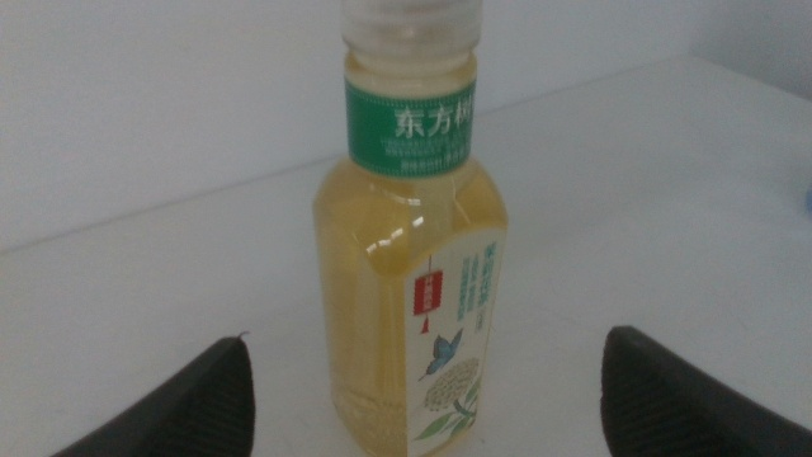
Prompt: Fingertips to the tea bottle at (412,292): how far, in cm? Number only.
Response: 7.1

